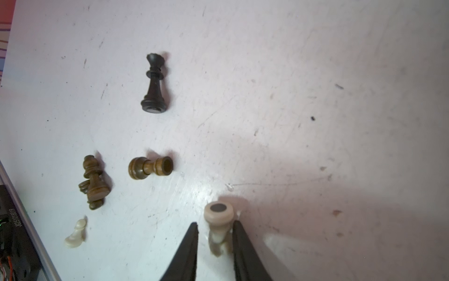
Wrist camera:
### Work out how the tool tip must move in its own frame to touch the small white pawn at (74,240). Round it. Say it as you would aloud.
left fifteen centimetres, down seven centimetres, forward four centimetres

